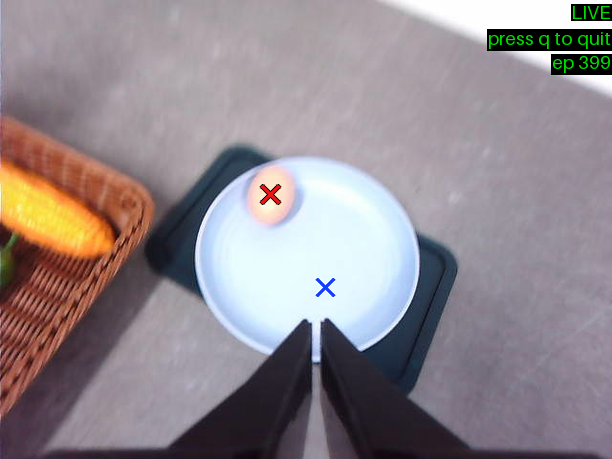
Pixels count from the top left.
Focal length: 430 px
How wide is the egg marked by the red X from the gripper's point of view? Looks like 4.3cm.
